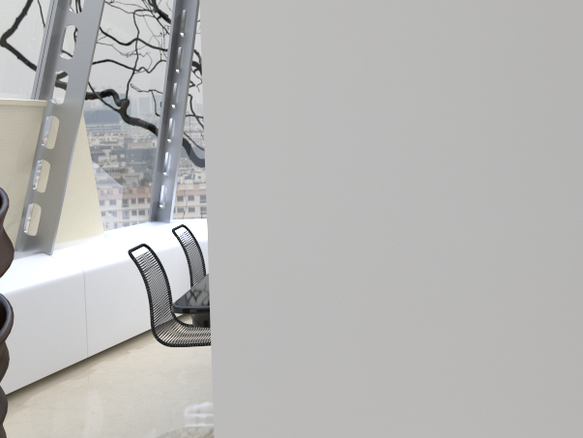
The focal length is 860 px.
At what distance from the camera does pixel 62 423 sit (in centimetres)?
458

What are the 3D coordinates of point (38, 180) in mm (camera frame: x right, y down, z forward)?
(-1703, -262, 5861)

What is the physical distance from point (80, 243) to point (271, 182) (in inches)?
241

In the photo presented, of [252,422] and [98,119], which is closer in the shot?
[252,422]

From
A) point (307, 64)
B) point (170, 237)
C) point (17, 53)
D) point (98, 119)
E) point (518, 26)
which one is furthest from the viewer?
point (170, 237)

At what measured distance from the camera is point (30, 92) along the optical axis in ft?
18.0

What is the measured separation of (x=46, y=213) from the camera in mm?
5679

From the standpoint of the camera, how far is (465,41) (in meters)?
0.26

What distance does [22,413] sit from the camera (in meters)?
4.76

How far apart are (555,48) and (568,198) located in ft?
0.15

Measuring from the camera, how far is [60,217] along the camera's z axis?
612cm

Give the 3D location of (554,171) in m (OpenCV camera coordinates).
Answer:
(0.08, -0.01, 0.25)

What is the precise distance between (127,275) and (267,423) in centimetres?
595

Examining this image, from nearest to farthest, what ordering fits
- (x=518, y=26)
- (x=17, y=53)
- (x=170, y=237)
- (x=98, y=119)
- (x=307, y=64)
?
(x=518, y=26) → (x=307, y=64) → (x=17, y=53) → (x=98, y=119) → (x=170, y=237)

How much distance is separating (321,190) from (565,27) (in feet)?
0.29

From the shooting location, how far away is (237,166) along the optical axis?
0.28m

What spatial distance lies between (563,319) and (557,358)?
12 millimetres

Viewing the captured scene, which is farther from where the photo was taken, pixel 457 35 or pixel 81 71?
pixel 81 71

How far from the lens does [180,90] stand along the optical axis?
7.01 m

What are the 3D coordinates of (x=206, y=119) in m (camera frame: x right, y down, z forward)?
(-0.03, -0.03, 0.28)

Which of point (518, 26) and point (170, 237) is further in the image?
point (170, 237)

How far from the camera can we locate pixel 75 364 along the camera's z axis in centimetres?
574

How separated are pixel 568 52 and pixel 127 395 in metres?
4.98
